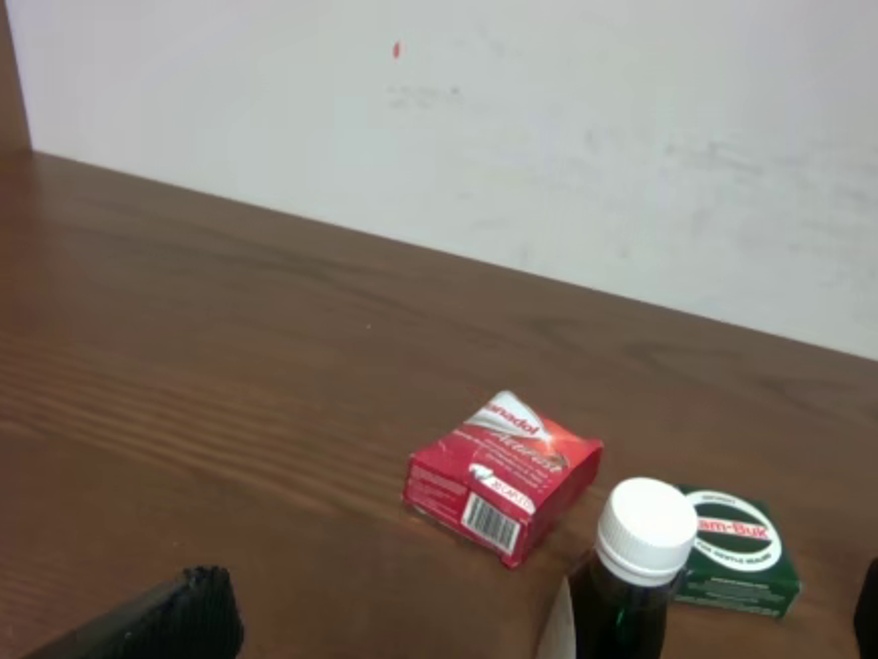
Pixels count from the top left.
In a straight line, how far is the bottle from the fingertips?
Answer:
5.2in
How far past the fingertips, in the pointing direction, is the red box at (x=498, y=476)?
Answer:
7.5in
Need to know: does aligning with the white cap require a leftward move of the jaws?
Answer:
No
Relative to the gripper, is the red box on the left?
Answer:
Yes
Compute the distance between the fingertips and the green packet.
Answer:
9.9in
